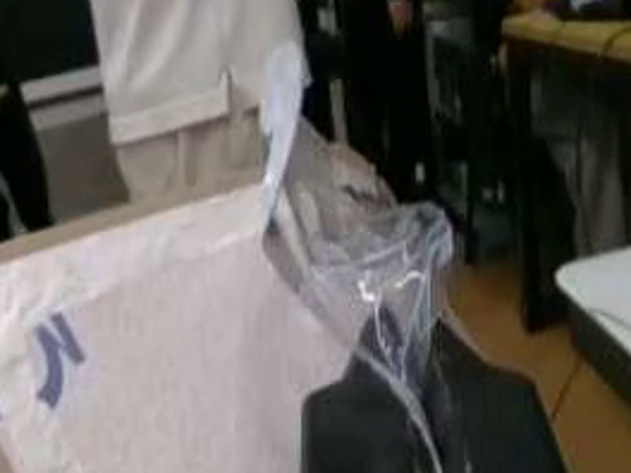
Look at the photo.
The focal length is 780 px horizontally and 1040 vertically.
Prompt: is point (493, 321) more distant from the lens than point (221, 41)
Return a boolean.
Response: True

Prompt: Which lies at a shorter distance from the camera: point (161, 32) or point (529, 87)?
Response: Point (161, 32)

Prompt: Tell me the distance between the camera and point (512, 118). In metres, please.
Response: 2.42 m

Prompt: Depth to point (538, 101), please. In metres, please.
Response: 2.41 m

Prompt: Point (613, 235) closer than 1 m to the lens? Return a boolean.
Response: False

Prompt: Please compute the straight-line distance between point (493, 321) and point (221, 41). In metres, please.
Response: 1.69 m

